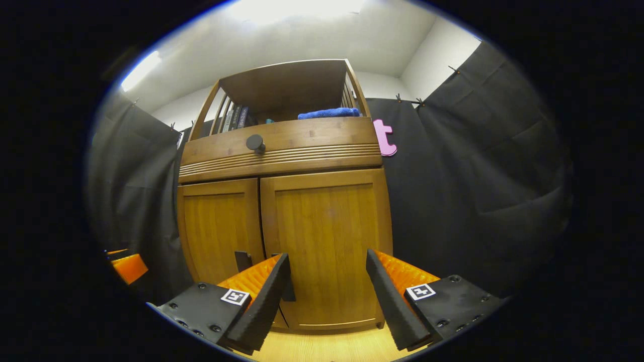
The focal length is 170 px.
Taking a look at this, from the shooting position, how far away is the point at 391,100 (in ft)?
3.443

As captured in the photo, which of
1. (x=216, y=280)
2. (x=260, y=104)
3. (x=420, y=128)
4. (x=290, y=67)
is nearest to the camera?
(x=216, y=280)

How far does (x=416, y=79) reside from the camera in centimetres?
110.9

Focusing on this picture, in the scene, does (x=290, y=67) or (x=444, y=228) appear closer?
(x=290, y=67)

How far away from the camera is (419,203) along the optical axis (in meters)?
0.868

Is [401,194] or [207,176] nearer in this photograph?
[207,176]

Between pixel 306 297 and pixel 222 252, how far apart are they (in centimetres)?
23.1

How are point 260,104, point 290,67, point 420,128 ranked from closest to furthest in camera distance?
1. point 290,67
2. point 260,104
3. point 420,128

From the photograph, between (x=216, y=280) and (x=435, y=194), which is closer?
(x=216, y=280)

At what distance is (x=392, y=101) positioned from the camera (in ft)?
3.432

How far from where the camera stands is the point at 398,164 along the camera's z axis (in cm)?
92.7

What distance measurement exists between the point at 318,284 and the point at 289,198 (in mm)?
223

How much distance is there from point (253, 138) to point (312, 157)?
0.466 ft

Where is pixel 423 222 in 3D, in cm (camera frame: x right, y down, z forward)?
(63.6, 27.3, 84.0)

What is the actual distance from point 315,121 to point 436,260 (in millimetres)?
1149

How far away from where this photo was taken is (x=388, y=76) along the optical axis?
4.654ft

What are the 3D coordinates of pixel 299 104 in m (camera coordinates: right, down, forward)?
(-0.123, -0.483, 0.752)

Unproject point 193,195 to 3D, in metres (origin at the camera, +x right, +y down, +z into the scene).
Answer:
(-0.334, 0.033, 0.317)

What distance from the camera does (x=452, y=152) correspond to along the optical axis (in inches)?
30.12

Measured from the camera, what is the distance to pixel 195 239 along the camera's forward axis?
30.1 centimetres

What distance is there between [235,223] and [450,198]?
111.4cm

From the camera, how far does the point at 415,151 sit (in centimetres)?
93.3

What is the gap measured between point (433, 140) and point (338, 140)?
98.9 cm
